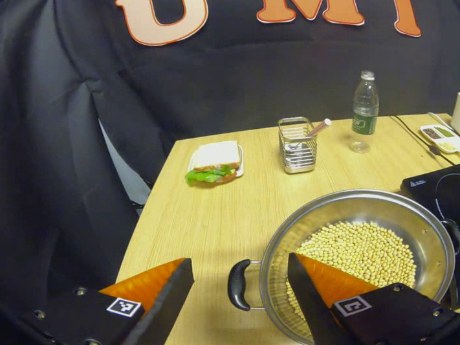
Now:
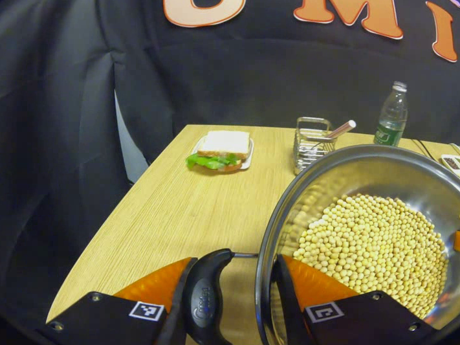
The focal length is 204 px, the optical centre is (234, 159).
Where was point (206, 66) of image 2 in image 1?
[182, 82]
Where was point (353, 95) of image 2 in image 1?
[327, 85]
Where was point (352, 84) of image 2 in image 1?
[324, 75]
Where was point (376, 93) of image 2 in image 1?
[348, 79]
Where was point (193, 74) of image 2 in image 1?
[170, 91]
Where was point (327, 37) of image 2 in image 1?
[292, 34]
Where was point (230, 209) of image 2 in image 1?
[235, 216]
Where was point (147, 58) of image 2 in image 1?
[123, 82]
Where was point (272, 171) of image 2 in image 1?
[264, 172]
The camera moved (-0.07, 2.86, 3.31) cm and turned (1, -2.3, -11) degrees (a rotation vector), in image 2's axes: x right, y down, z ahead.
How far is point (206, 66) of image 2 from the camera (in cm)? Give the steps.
Same point in image 1: (182, 82)
Lens distortion: too large to triangulate
Estimated depth ~ 51.6 cm
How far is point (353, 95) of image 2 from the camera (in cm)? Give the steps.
Same point in image 1: (327, 85)
Lens distortion: too large to triangulate
Estimated depth ~ 48.1 cm
